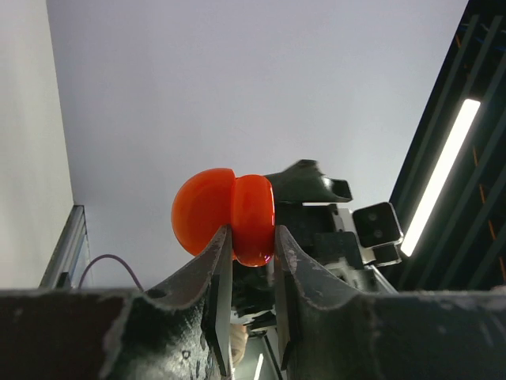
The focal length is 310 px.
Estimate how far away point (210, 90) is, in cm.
68.2
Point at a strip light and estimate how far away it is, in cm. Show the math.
Pixel: (464, 119)
Endpoints: (405, 254), (472, 101)
Size in the image = √((472 - 405)² + (254 - 101)²) = 167 px
Actual size ≈ 116.1 cm
Distance from the camera = focal length × actual size / size in the image = 310 × 116.1 / 167 = 215.5 cm
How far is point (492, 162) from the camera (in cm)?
202.7
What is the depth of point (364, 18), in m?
0.707
